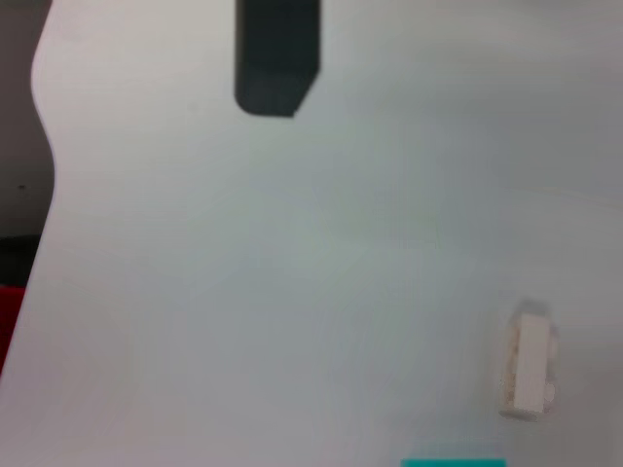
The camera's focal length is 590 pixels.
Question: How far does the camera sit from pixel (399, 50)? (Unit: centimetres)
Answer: 25.2 centimetres

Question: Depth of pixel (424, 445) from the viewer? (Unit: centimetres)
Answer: 19.8 centimetres

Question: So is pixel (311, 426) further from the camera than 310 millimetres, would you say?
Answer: no

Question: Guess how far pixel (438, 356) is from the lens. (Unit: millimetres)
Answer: 208 millimetres

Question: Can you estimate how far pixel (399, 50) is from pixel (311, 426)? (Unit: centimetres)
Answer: 15.7 centimetres

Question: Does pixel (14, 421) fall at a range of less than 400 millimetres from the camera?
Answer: yes

